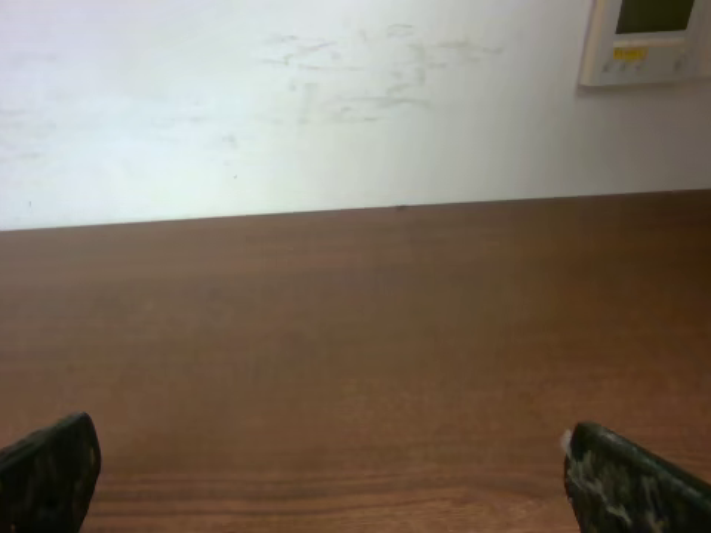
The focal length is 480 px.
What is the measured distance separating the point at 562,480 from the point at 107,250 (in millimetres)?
503

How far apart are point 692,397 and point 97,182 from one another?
63.5 centimetres

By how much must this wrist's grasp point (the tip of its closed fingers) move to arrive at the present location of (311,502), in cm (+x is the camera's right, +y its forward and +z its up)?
(-2.1, 17.3, -9.8)

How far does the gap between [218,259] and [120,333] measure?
14.0 cm

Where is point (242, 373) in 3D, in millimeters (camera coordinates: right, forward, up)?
(-86, 361, -81)

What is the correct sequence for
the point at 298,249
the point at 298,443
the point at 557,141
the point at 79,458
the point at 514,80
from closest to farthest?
the point at 79,458, the point at 298,443, the point at 298,249, the point at 514,80, the point at 557,141

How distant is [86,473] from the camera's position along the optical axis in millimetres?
89

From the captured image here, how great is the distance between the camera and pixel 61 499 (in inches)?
3.17

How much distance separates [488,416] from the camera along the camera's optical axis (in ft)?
1.049

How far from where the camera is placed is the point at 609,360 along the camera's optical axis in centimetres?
36.6

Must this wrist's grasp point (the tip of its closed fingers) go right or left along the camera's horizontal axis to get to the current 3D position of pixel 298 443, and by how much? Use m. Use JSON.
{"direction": "left", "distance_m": 0.032}

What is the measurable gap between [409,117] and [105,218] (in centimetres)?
40.5

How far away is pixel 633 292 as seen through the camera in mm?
445

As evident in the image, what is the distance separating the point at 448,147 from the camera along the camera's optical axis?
60.1 centimetres

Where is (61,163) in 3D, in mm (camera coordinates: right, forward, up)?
(-358, 568, 125)

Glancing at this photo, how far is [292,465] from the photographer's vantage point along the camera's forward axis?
0.948ft

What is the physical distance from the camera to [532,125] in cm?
59.7

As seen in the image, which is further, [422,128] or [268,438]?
[422,128]

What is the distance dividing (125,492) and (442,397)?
208 mm

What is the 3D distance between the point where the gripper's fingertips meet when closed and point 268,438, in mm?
232

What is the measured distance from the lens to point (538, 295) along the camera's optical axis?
44.3cm

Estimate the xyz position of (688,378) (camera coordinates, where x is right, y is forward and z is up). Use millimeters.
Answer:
(235, 347, -79)

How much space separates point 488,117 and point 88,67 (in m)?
0.465

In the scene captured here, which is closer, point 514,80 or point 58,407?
point 58,407

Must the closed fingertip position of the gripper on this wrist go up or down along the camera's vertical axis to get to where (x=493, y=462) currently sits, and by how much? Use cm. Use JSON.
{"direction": "down", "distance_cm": 8.3}

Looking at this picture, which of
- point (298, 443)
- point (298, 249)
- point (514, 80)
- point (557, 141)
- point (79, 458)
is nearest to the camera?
point (79, 458)
